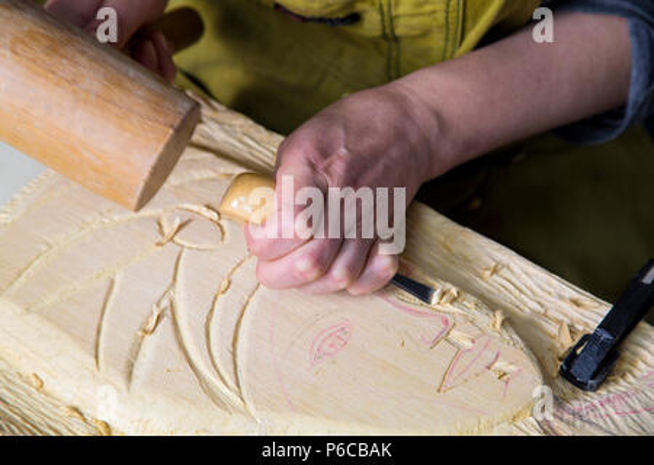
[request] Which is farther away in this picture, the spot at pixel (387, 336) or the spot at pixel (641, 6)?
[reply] the spot at pixel (641, 6)
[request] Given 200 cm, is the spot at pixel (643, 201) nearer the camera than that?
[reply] yep
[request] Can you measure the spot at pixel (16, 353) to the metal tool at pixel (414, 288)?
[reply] approximately 22.6 cm
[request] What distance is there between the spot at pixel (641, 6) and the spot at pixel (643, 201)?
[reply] approximately 22.5 cm
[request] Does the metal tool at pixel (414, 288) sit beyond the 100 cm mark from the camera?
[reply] nope
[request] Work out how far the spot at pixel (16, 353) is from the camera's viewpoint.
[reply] approximately 57.3 cm
